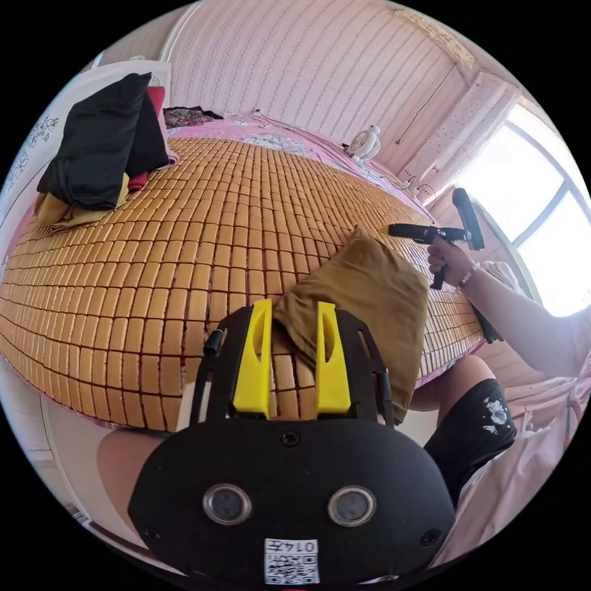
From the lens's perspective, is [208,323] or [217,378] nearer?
[217,378]

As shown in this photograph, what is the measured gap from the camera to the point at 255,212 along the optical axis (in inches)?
11.24

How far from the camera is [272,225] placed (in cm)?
27.9

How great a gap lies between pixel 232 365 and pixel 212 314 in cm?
12.1

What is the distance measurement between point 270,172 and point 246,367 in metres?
0.488

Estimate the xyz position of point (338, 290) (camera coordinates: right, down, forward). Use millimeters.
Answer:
(62, -8, 251)

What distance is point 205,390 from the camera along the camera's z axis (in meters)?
0.063

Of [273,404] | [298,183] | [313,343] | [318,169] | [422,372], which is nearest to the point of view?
[273,404]

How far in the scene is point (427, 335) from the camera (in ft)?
0.950

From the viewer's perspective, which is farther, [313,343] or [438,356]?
[438,356]

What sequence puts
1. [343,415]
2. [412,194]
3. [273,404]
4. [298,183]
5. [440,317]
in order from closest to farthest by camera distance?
[343,415]
[273,404]
[440,317]
[298,183]
[412,194]

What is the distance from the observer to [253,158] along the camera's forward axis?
16.65 inches

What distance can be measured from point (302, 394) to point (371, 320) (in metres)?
0.149

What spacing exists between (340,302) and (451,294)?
495mm

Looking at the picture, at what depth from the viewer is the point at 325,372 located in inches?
2.84

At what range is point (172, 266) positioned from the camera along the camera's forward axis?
0.185 meters

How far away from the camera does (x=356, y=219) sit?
42.1 centimetres

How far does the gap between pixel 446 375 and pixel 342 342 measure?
0.494m

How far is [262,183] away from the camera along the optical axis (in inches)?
13.84

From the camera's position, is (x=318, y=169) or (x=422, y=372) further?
(x=318, y=169)

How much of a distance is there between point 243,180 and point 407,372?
479mm

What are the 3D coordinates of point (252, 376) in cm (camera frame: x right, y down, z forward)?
(-1.9, 3.5, 7.0)

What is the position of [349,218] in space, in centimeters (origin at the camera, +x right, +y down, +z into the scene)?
(13.6, -19.6, 41.0)
